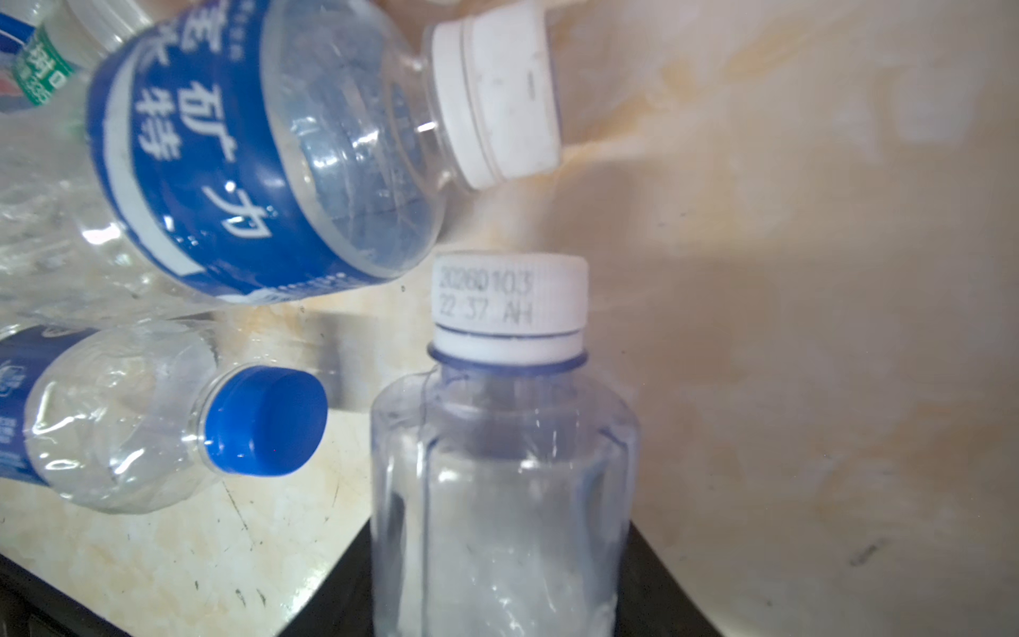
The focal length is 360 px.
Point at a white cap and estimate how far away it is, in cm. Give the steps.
Pixel: (490, 49)
Endpoints: (438, 104), (553, 86)
Apparent size = √((553 - 438)² + (104 - 86)²) = 116 px
Real size ≈ 2.1 cm
Distance = focal length · real size / apparent size = 360 · 2.1 / 116 = 6.5 cm
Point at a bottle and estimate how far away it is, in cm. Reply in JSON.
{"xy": [132, 416], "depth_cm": 10.4}
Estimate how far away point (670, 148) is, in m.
0.09
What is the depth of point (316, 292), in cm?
8.2
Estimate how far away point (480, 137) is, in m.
0.07
